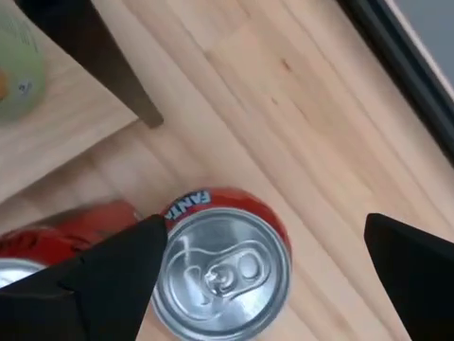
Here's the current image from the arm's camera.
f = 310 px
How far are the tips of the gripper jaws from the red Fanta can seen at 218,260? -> 2.4 cm.
